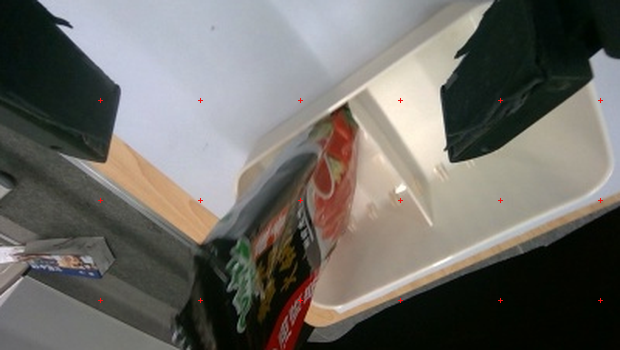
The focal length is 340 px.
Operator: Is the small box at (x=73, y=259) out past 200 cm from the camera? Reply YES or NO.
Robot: NO
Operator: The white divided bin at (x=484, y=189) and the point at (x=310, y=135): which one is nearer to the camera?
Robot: the point at (x=310, y=135)
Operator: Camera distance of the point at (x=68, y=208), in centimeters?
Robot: 119.2 cm
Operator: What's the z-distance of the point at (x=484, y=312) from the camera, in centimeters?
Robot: 118.8 cm
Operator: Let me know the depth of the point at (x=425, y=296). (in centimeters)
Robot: 138.1 cm
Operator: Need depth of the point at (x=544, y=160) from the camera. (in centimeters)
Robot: 25.3 cm
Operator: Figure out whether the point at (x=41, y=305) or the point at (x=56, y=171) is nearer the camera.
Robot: the point at (x=56, y=171)
